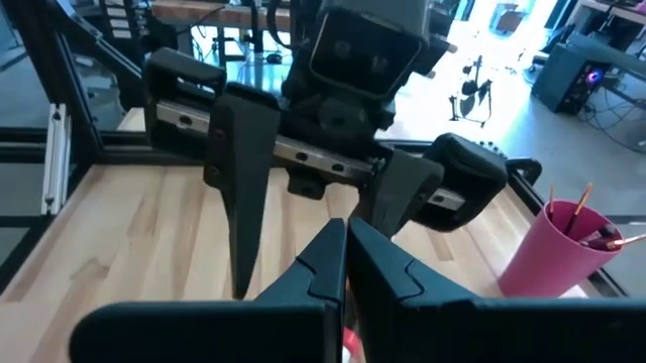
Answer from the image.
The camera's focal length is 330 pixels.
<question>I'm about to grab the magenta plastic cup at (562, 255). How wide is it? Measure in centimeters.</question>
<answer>7.9 centimeters</answer>
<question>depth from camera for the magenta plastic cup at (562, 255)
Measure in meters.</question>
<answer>0.337 meters</answer>
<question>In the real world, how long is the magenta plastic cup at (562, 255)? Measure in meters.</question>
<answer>0.143 meters</answer>
